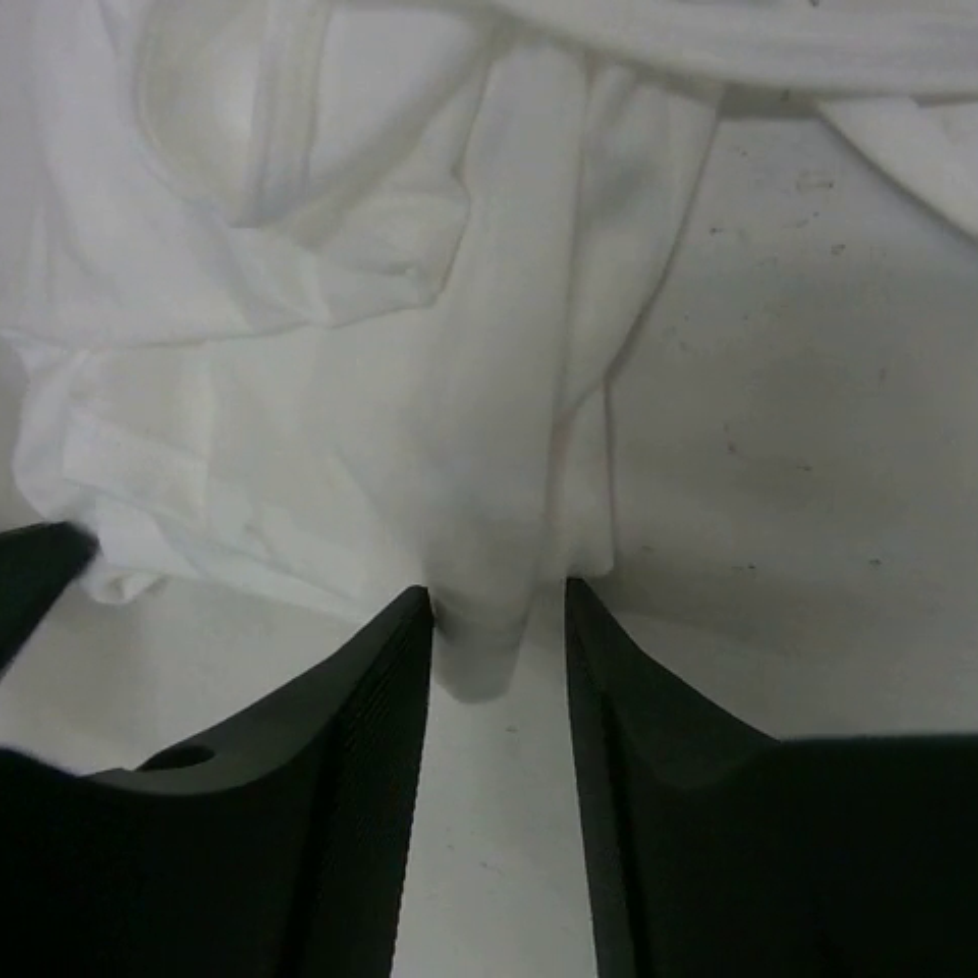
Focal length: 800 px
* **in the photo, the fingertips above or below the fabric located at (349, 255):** below
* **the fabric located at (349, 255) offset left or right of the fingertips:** 2.6 cm left
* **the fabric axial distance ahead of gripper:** 4.5 cm
